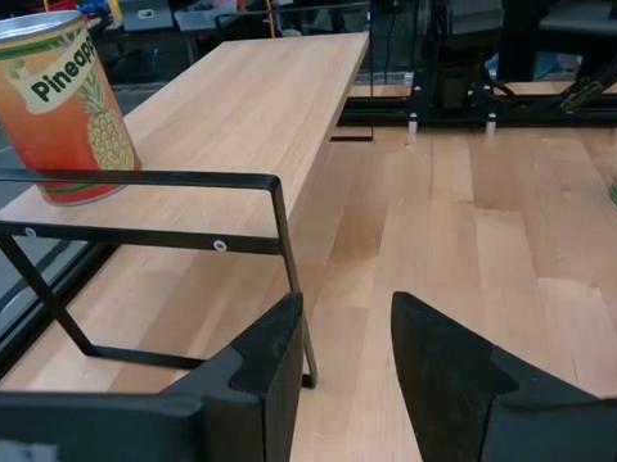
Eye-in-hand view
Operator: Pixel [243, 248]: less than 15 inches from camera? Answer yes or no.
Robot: yes
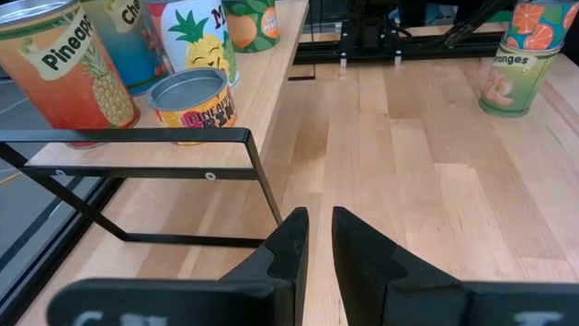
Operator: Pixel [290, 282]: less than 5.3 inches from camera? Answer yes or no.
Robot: yes
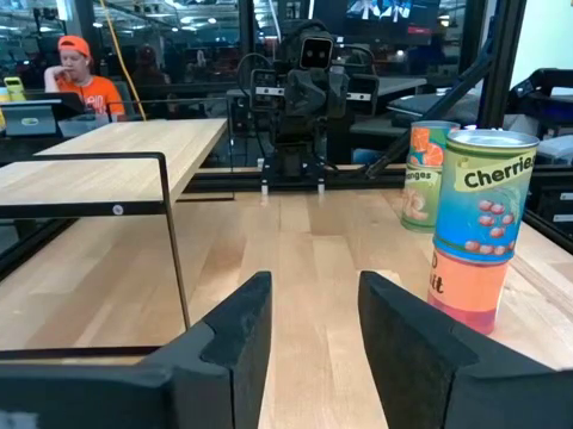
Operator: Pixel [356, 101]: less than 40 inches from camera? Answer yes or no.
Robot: yes
